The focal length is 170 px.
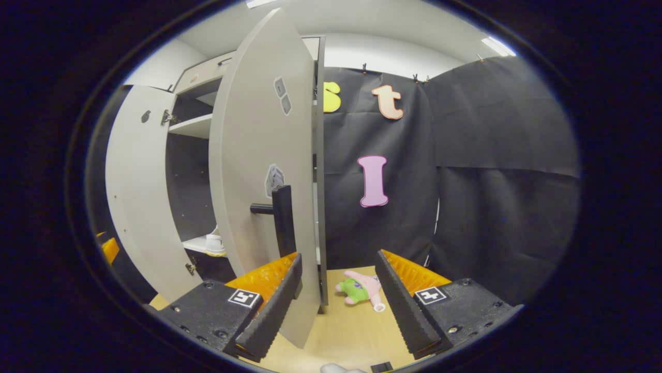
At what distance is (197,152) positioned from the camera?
1.640ft

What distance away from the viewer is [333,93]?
854 millimetres

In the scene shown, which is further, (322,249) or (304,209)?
(322,249)

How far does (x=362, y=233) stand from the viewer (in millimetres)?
974

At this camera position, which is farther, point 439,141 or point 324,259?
point 439,141

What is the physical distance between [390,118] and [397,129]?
0.301 ft

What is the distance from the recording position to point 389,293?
96 mm

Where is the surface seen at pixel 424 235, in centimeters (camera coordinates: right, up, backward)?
(63.0, -35.2, -97.1)

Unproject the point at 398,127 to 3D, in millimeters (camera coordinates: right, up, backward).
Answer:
(409, 438, -899)

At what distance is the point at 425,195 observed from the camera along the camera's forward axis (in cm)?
93.7

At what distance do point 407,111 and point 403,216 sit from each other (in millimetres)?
775

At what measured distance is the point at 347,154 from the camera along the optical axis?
36.15 inches

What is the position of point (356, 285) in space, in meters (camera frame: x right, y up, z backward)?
(0.096, -0.431, -0.558)

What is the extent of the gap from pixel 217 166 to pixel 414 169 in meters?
1.02

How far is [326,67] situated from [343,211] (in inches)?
43.29

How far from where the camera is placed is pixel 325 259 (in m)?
0.39

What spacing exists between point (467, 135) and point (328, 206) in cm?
94.8

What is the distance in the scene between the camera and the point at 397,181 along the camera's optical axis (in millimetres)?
935

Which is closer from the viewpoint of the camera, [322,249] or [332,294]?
[322,249]

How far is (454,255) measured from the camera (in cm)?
76.4

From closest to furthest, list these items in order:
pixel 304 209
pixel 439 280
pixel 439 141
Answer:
pixel 439 280 → pixel 304 209 → pixel 439 141

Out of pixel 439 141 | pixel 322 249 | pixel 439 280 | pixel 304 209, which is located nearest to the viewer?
pixel 439 280

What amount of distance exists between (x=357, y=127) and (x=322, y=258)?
81.3cm
